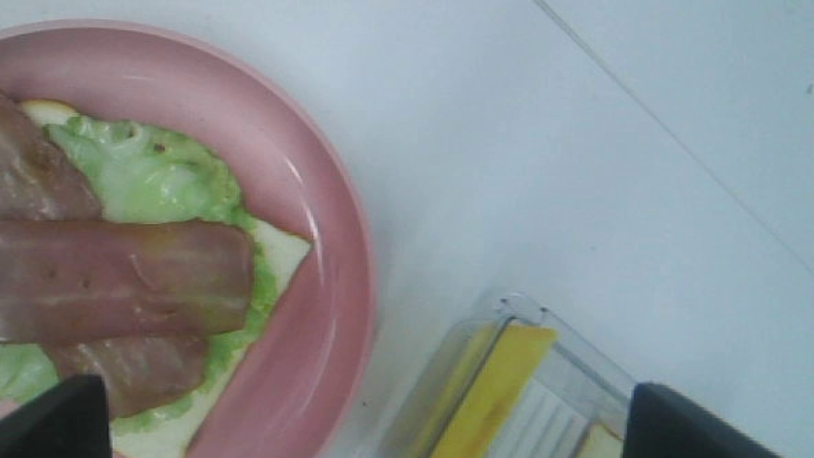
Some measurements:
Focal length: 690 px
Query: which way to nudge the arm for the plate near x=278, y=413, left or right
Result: left
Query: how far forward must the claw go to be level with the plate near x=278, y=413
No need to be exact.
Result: 6 inches
